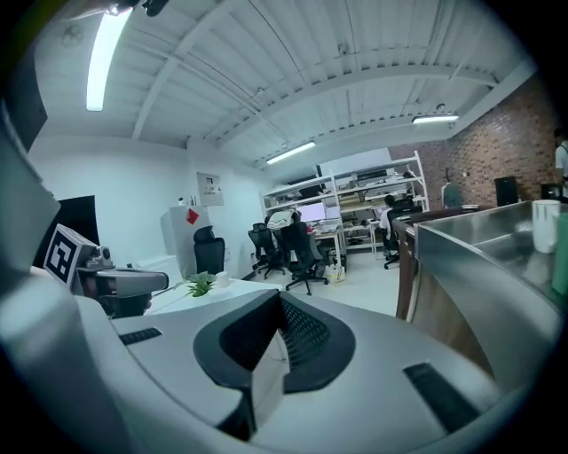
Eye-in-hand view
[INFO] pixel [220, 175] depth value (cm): 235.6
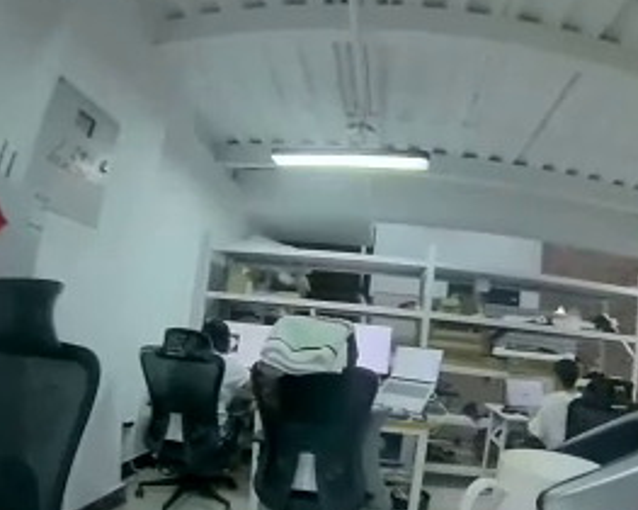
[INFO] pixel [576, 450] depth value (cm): 23.0
